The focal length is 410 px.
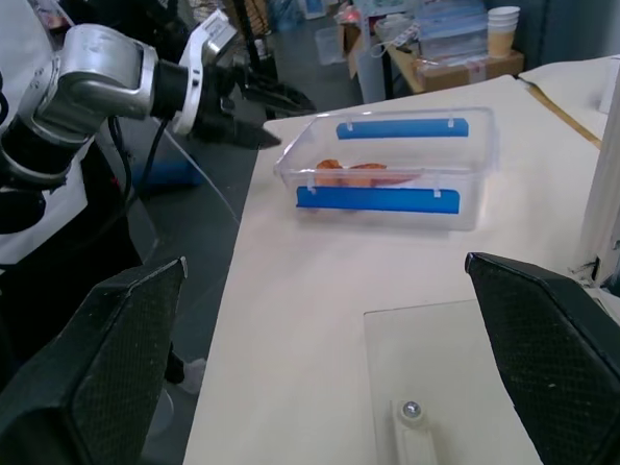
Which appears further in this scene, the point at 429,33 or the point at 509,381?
the point at 429,33

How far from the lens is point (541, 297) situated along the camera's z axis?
0.237 feet

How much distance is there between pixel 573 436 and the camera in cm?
6.4

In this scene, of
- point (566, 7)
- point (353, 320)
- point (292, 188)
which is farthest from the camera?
point (566, 7)

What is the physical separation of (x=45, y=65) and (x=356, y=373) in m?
0.334

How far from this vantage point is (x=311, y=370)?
287mm

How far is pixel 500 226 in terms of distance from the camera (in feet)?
1.205

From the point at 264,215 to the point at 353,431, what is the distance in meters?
0.262

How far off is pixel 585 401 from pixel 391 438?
0.200 m

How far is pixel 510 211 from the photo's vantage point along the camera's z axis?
0.381 m

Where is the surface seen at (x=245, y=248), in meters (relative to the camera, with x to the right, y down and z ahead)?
(-0.065, 0.016, 0.415)

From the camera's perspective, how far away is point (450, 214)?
37.6 centimetres

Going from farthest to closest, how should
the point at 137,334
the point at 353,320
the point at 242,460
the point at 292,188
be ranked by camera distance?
the point at 292,188
the point at 353,320
the point at 242,460
the point at 137,334

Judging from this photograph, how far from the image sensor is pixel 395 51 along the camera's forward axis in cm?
117.0

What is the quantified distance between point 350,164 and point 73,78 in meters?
0.303

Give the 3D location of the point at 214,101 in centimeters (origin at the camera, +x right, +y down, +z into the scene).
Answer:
(-8.6, -11.8, 37.2)

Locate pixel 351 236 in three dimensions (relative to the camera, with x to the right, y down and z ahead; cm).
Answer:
(4.0, 0.3, 40.2)

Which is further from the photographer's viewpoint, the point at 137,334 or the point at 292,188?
the point at 292,188

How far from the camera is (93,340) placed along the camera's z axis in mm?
62

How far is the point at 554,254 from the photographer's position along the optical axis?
0.326 metres

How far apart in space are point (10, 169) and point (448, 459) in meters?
0.395

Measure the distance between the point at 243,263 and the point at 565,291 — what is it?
34.4 cm

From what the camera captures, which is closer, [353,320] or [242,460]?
[242,460]
